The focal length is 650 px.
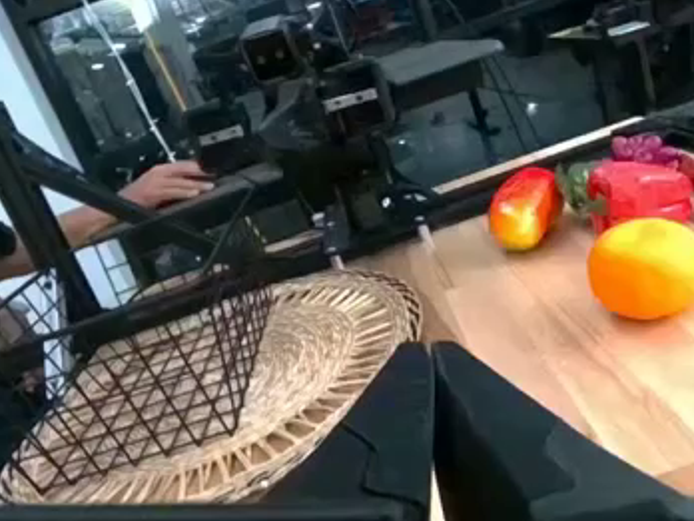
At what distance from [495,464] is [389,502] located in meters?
0.016

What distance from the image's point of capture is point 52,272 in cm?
74.9

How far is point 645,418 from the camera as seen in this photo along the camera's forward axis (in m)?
0.349

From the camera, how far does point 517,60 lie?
140.41 inches

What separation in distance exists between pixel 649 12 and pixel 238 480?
91.32 inches

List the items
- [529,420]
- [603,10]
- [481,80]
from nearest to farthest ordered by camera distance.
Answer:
[529,420] → [481,80] → [603,10]

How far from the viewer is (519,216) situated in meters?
0.597

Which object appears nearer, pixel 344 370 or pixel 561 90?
pixel 344 370

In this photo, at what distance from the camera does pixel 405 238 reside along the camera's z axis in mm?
749

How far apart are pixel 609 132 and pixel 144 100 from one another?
328.3 cm

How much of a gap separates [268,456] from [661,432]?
0.243m

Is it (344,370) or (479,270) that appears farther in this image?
(479,270)

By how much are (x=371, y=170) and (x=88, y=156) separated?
3.378 m

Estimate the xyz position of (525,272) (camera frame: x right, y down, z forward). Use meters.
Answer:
(0.159, 0.011, 0.569)

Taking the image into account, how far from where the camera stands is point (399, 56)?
1392 mm

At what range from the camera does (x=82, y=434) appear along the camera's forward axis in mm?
557

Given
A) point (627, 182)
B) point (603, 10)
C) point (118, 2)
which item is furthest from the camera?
point (118, 2)

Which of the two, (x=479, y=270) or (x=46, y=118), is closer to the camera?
(x=479, y=270)

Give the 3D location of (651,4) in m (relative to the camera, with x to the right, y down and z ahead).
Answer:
(1.049, -0.880, 2.162)

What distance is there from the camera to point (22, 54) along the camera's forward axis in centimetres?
354.2

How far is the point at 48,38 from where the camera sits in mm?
3566

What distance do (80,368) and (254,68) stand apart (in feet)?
1.138

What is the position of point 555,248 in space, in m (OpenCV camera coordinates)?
(0.193, -0.011, 0.590)
